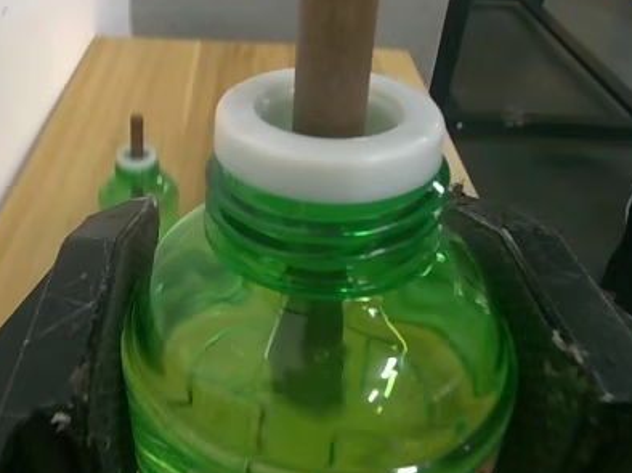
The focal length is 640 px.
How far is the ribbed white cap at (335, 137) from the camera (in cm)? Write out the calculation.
Actual span: about 2.3 cm
Edges: (216, 129), (442, 145)
Apparent span = sqrt((442 - 216)^2 + (145 - 129)^2) = 227 px
Depth = focal length * actual span / apparent span = 640 * 2.3 / 227 = 6.5 cm
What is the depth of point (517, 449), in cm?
6.9
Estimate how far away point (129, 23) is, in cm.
72.6
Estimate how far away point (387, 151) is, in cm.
6.0
